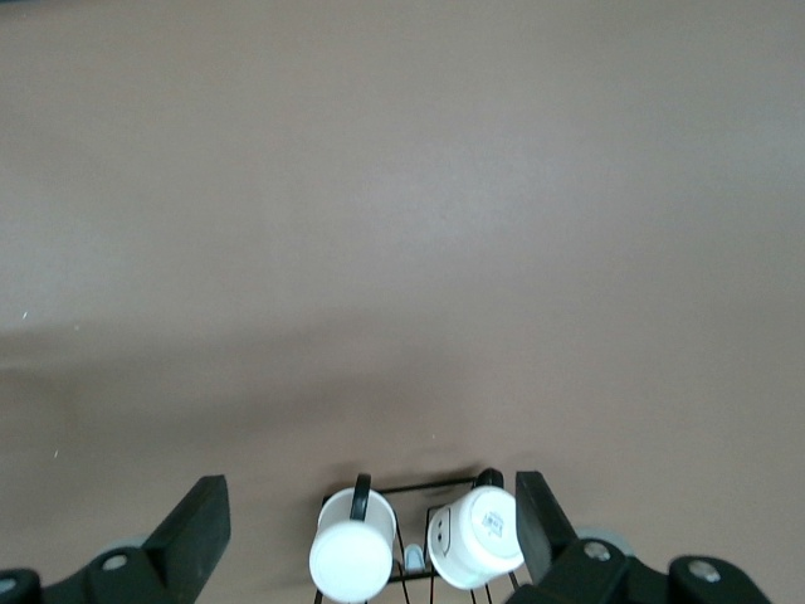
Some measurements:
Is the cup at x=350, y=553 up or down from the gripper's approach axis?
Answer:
Down
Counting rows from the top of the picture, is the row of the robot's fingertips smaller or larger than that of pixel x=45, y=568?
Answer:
Smaller
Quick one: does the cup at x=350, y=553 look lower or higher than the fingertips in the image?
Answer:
Lower
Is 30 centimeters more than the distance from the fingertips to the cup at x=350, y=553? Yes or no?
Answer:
No
